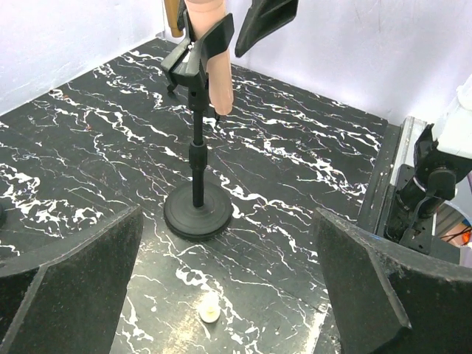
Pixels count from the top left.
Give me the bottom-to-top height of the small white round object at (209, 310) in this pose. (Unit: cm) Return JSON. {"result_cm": 1.6}
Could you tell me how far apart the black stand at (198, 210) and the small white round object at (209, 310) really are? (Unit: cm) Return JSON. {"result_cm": 15.0}
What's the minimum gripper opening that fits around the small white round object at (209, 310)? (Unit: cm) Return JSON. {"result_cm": 2.8}
